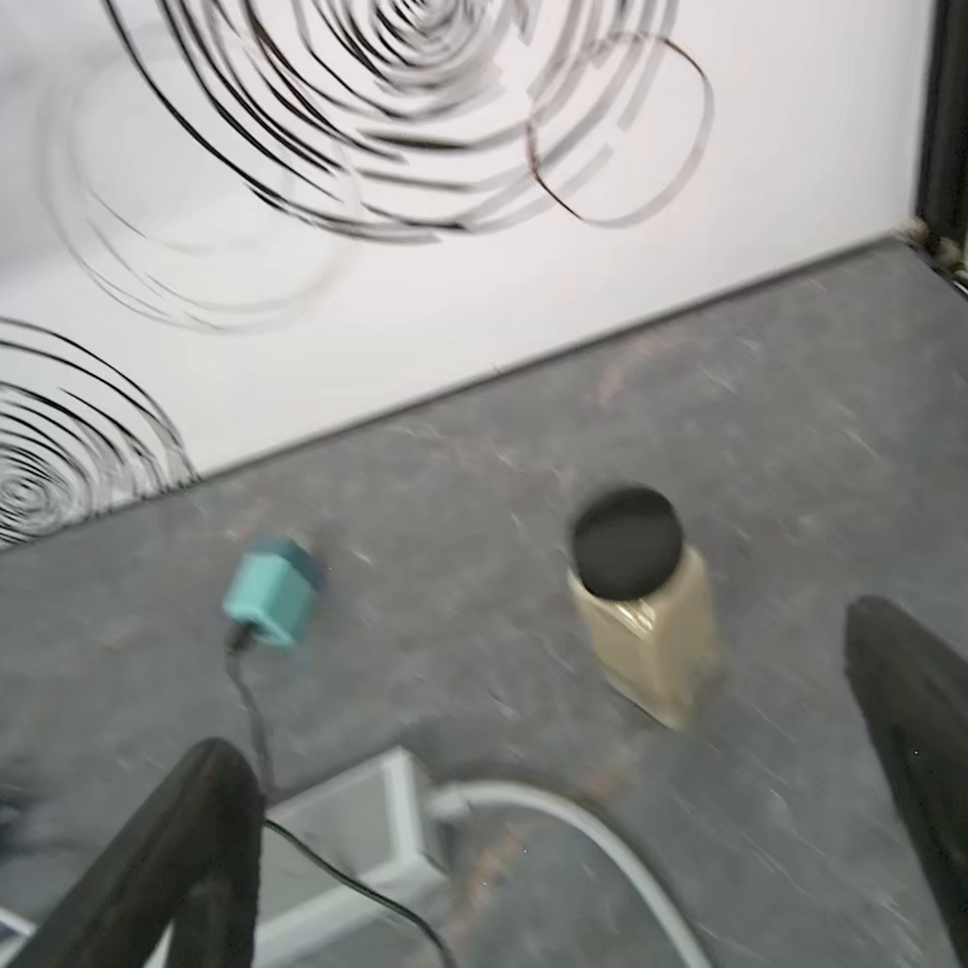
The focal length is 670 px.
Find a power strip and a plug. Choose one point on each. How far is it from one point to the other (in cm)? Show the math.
Power strip: pixel (360, 822), depth: about 27.8 cm
Plug: pixel (281, 578), depth: about 40.1 cm
Offset in the image plane: about 10.1 cm
Depth offset = 40.1 - 27.8 = 12.3 cm
Total distance = sqrt(offset in the image plane^2 + depth offset^2) = sqrt(10.1^2 + 12.3^2) = 15.9 cm
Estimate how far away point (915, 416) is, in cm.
40.5
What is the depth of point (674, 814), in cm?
27.5
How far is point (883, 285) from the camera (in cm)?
50.8
